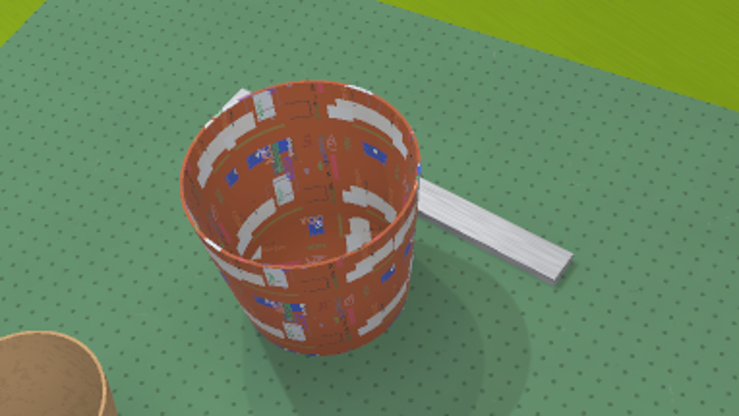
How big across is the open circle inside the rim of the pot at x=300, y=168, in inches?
4.2 in
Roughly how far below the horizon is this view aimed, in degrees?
52 deg
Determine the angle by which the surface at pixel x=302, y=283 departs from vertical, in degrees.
6 deg
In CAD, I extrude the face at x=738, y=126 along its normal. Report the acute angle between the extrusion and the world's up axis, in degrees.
0 deg
